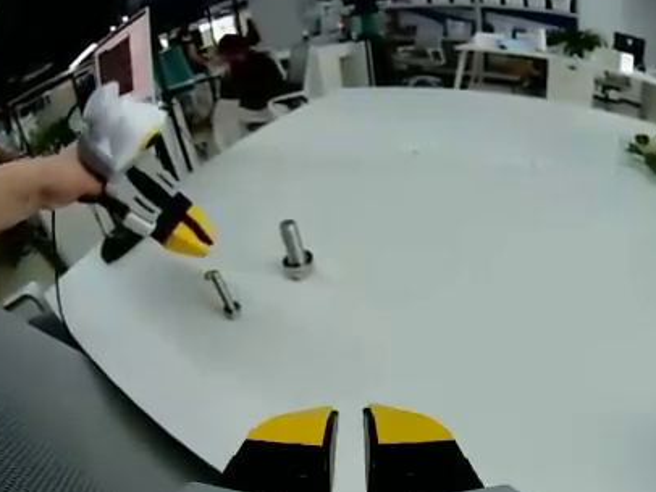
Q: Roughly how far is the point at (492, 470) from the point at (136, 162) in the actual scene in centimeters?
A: 41.7 centimeters
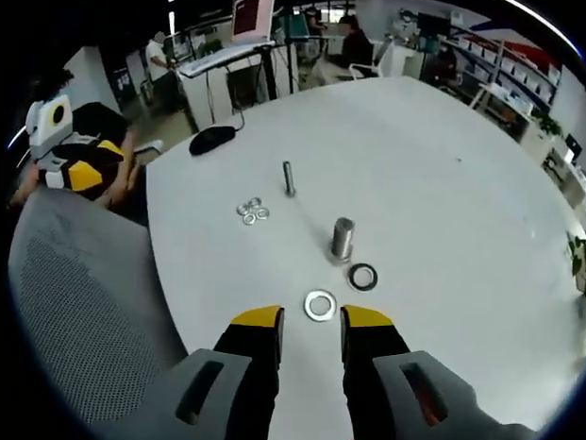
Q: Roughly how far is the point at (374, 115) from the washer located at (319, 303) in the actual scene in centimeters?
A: 45.2 centimeters
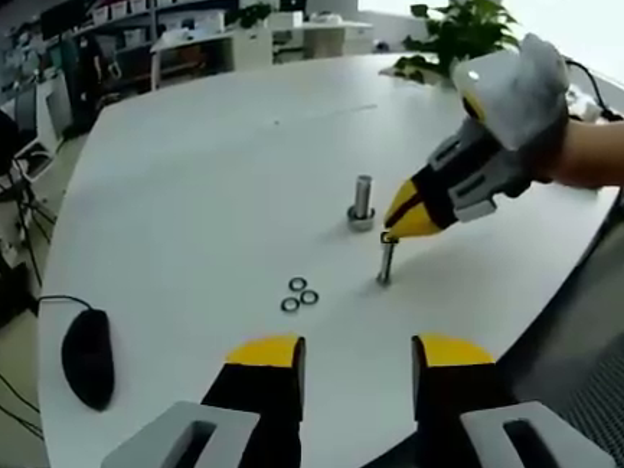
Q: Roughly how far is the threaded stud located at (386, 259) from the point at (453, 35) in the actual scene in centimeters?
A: 88.7 centimeters
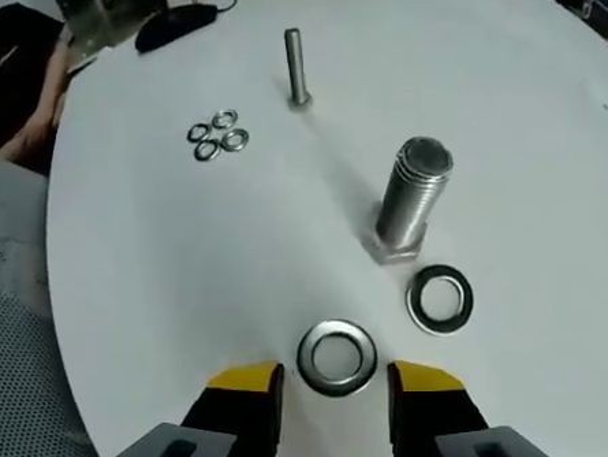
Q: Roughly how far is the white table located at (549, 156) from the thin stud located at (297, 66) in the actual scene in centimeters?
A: 19.9 centimeters
